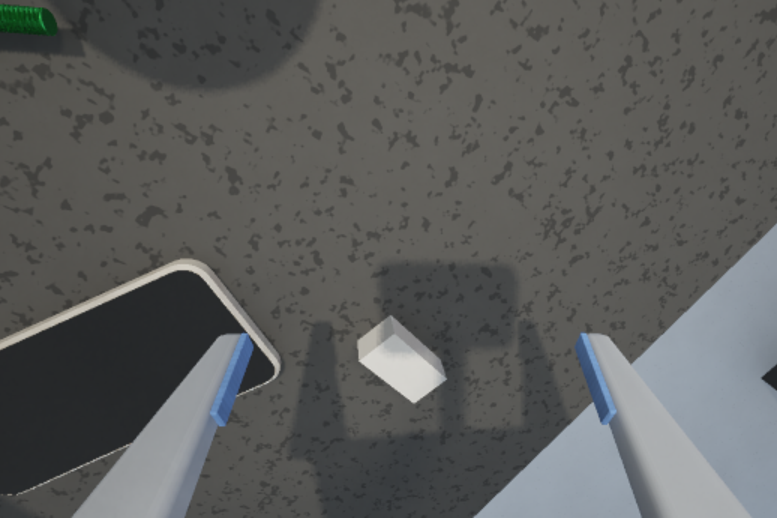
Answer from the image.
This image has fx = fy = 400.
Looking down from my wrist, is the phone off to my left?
yes
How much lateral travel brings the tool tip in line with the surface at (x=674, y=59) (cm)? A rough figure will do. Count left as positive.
-12
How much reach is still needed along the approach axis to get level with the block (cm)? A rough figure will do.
5
